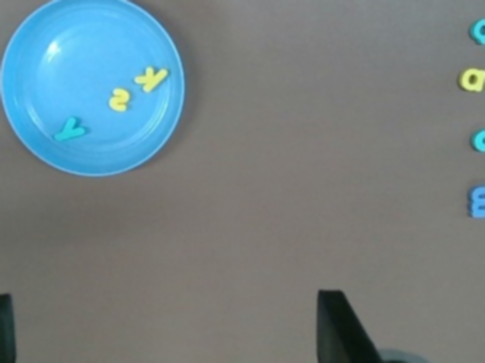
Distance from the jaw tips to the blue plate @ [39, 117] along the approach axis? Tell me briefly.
41.2 centimetres ahead.
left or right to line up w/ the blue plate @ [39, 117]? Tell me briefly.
Left!
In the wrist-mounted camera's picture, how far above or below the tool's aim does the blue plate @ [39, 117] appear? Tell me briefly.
1.6 centimetres up.
